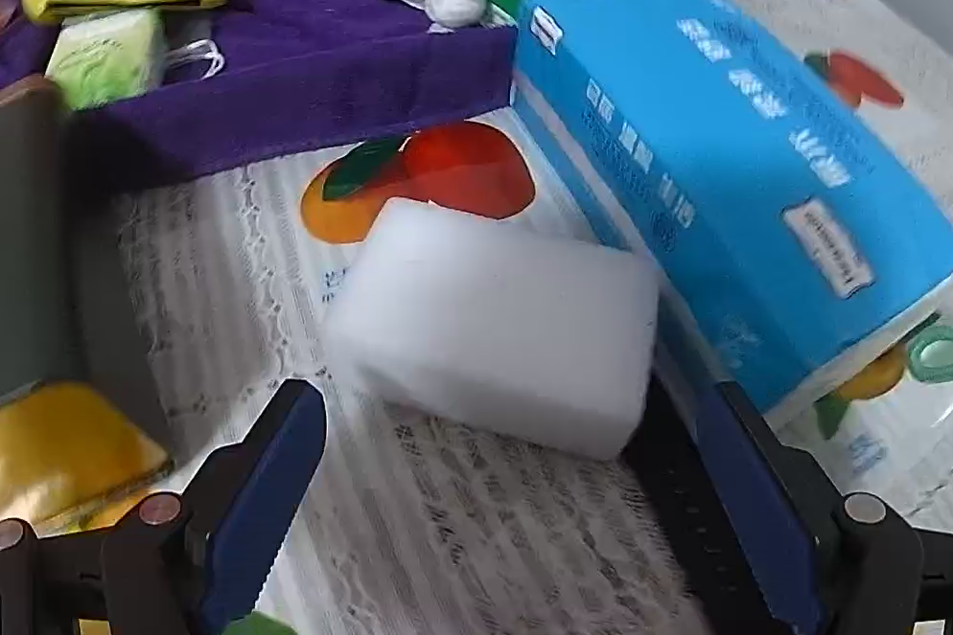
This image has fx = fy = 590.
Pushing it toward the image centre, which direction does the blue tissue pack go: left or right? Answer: left
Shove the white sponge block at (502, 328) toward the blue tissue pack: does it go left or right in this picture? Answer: right
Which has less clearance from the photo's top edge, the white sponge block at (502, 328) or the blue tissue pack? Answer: the blue tissue pack
